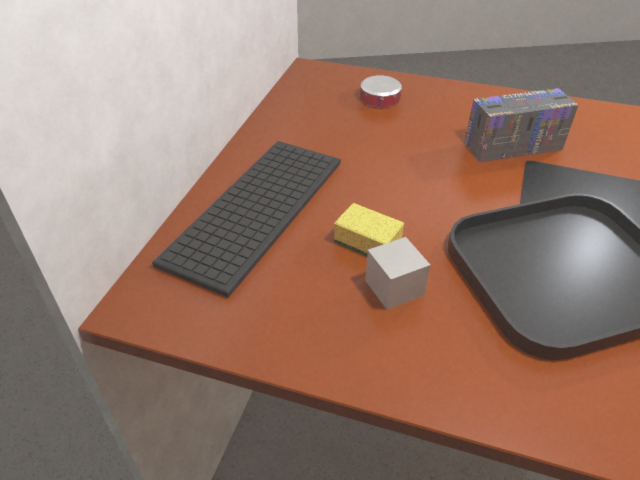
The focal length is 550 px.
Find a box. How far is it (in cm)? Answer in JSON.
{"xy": [519, 124], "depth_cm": 95.8}
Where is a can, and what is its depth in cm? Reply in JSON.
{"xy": [380, 91], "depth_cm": 111.7}
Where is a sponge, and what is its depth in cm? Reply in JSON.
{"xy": [365, 229], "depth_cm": 79.9}
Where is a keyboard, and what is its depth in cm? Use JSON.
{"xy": [247, 219], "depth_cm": 85.0}
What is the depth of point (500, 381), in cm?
65.9
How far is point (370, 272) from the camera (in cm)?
75.4
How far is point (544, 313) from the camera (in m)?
0.729
